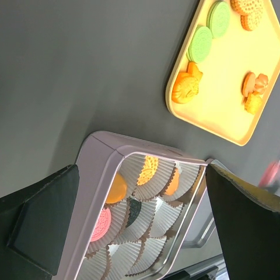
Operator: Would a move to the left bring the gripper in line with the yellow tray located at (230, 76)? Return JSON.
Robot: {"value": false}
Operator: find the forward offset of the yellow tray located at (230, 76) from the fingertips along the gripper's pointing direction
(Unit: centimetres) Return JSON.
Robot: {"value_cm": 24}
